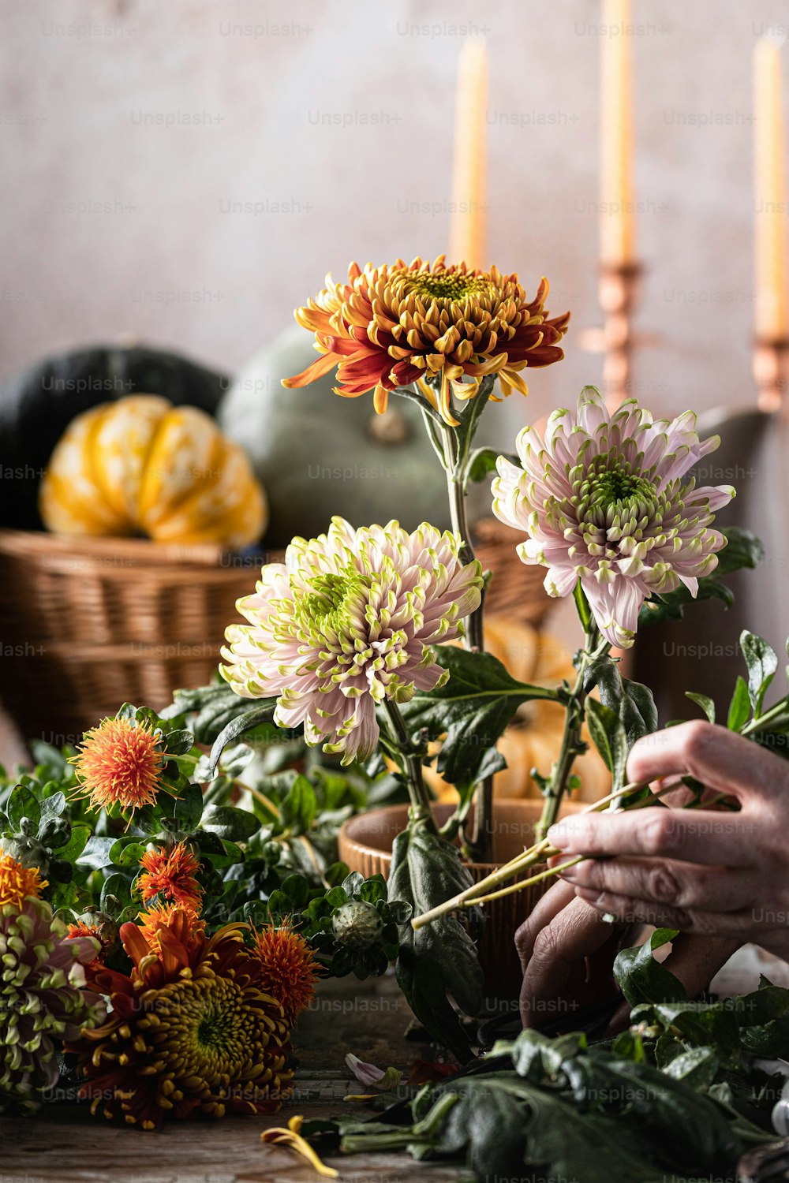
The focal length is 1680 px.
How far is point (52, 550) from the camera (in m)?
1.277
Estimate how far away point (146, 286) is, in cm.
203.2
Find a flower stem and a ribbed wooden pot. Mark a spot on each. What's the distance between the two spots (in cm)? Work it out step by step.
Flower stem: at (469, 641), depth ≈ 80.5 cm
Ribbed wooden pot: at (498, 913), depth ≈ 80.3 cm
Gap in the image plane ≈ 13.1 cm
Depth gap = 80.5 − 80.3 = 0.2 cm
Distance = √(gap in the image plane² + depth gap²) = √(13.1² + 0.2²) = 13.1 cm
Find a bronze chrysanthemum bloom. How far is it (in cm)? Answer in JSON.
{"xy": [427, 331], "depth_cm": 73.9}
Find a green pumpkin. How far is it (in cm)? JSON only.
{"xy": [330, 449], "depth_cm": 135.8}
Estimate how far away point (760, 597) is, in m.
1.254
